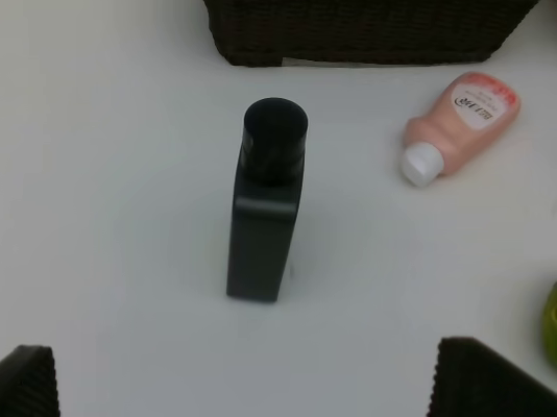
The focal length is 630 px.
> If the pink tube seen at (462, 121) slid steadily leftward across the picture while the dark green pump bottle seen at (265, 224) stayed put, would their side-to-side gap shrink at first?
Yes
> Suppose the dark green pump bottle seen at (265, 224) slid a tiny bit left within the picture. Would its on-screen distance from the pink tube seen at (462, 121) grow?
Yes
> If the image is covered over from the bottom upward, is the dark green pump bottle seen at (265, 224) hidden before the pink tube seen at (462, 121)?
Yes
